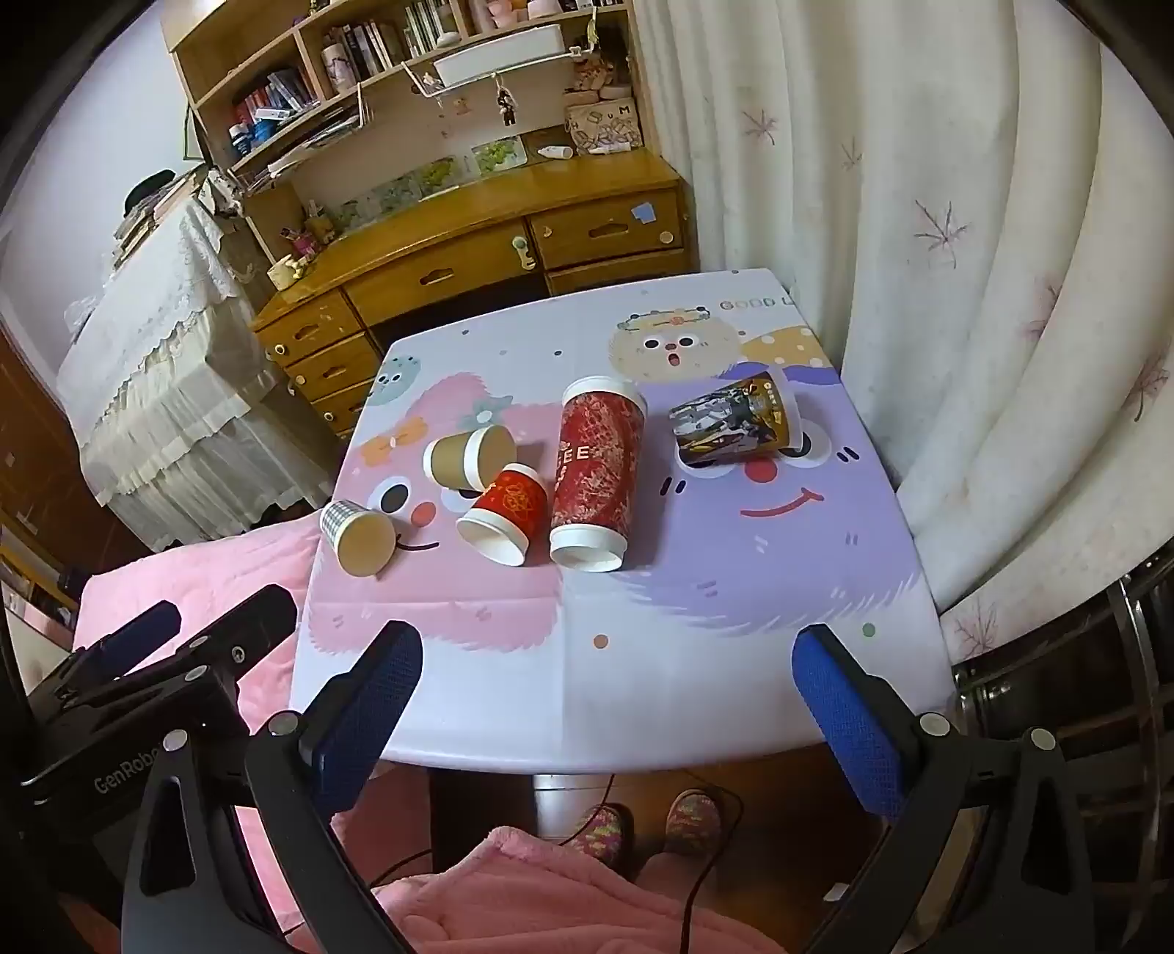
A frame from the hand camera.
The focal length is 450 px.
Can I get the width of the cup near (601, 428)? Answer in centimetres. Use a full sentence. A gripper closing on the cup near (601, 428) needs an opening of about 7.2 cm.
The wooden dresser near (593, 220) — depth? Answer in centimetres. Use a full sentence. The z-distance from the camera to the wooden dresser near (593, 220) is 89.4 cm.
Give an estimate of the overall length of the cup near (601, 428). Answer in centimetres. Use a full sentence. The real-world length of the cup near (601, 428) comes to approximately 19.0 cm.
